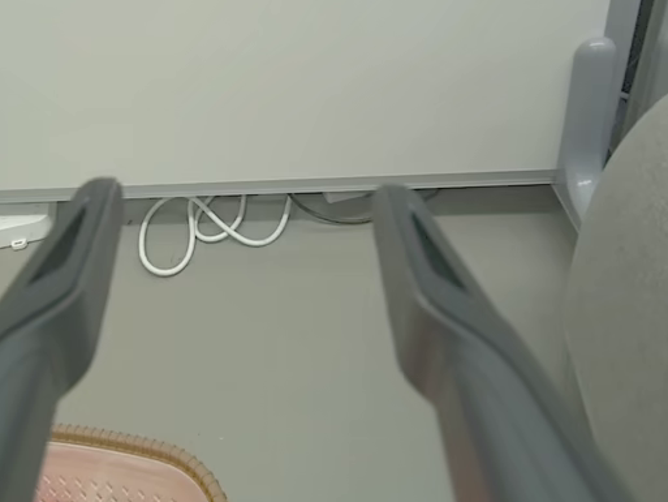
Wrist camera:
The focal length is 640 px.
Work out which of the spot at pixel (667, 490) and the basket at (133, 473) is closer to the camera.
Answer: spot at pixel (667, 490)
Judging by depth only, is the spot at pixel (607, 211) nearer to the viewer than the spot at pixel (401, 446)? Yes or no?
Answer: Yes.
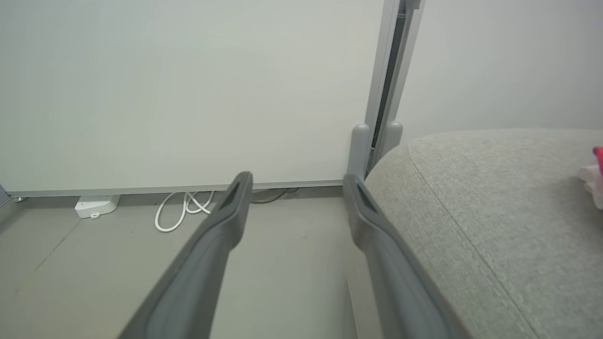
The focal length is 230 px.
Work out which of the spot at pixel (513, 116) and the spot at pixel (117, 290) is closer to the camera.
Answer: spot at pixel (117, 290)
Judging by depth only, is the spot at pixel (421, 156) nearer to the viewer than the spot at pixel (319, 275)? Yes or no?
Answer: Yes.
